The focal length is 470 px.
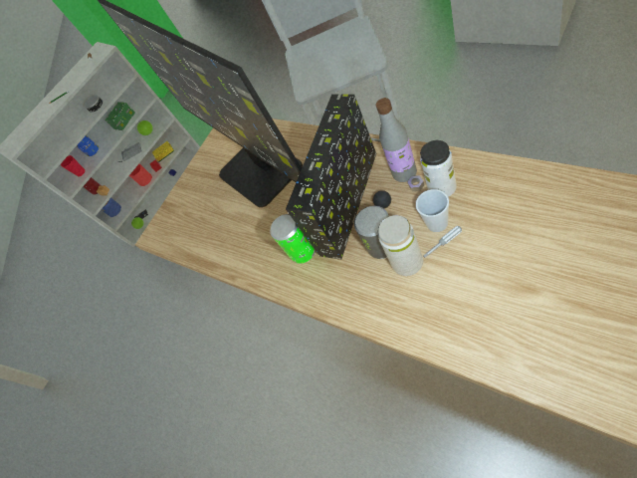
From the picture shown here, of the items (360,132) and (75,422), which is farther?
(75,422)

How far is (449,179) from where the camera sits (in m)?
1.002

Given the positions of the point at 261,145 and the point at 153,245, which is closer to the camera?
the point at 261,145

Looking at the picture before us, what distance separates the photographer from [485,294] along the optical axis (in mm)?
919

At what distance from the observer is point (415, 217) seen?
3.469 ft

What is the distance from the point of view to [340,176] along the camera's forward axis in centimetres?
100.9

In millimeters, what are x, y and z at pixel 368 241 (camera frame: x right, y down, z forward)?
(104, 5, 968)

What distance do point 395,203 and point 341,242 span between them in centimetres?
16.1

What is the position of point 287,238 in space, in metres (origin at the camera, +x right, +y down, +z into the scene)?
(-0.067, -0.001, 1.001)

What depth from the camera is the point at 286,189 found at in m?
1.232

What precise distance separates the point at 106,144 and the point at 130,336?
0.984 meters

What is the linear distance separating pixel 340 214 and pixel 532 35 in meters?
1.939

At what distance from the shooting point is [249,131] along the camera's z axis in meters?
1.017

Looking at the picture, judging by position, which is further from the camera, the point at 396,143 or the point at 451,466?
the point at 451,466

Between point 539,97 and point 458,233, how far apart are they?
1603 mm

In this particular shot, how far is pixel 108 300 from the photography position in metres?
2.541

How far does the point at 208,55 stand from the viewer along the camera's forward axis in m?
0.803
